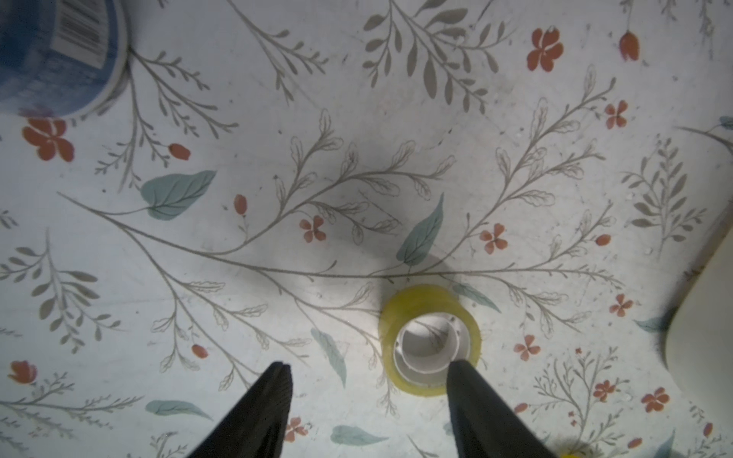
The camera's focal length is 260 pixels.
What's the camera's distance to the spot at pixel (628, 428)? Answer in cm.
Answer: ~15.6 centimeters
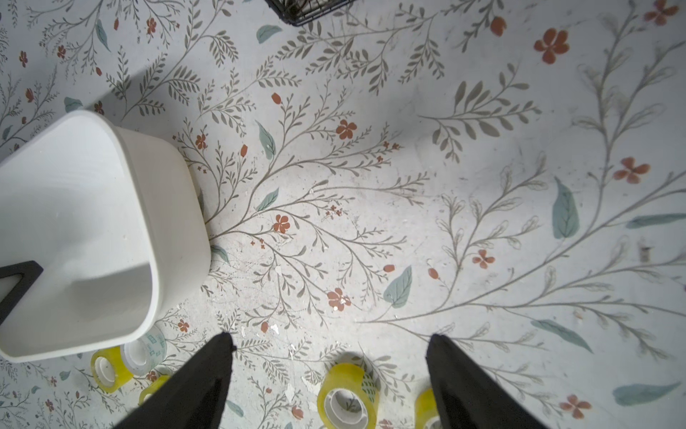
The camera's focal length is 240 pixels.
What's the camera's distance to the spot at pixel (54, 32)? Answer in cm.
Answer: ~26.6 centimeters
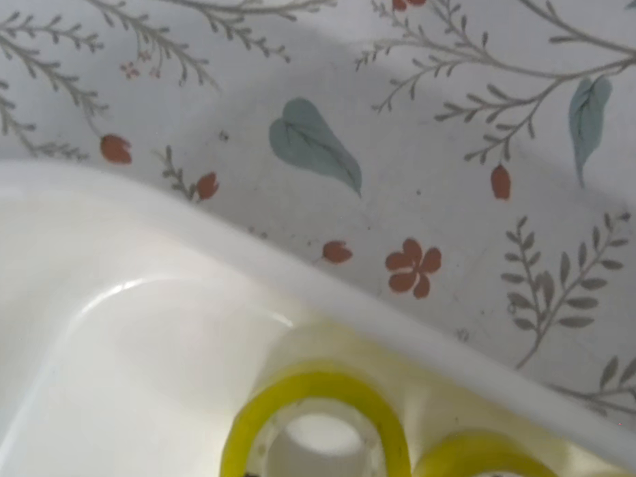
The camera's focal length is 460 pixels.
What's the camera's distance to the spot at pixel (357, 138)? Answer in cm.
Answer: ~13.6 centimeters
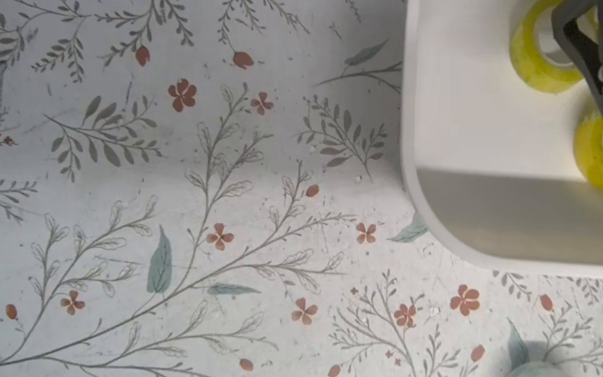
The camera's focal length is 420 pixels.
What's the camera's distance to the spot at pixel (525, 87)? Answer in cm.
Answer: ~23.6 centimeters
